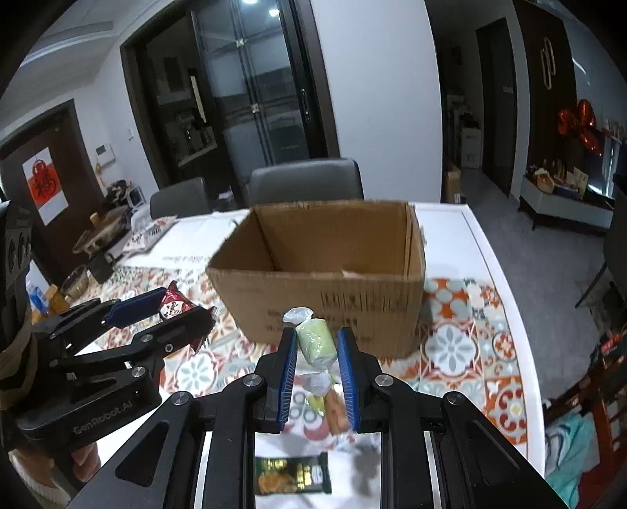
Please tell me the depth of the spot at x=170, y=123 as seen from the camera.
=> ~2.075 m.
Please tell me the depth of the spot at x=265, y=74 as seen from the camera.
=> ~1.086 m.
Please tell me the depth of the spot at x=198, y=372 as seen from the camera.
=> ~0.319 m.
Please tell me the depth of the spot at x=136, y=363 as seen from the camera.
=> ~0.082 m.
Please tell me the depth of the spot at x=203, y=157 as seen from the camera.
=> ~2.145 m.
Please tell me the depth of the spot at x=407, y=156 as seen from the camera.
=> ~1.175 m.
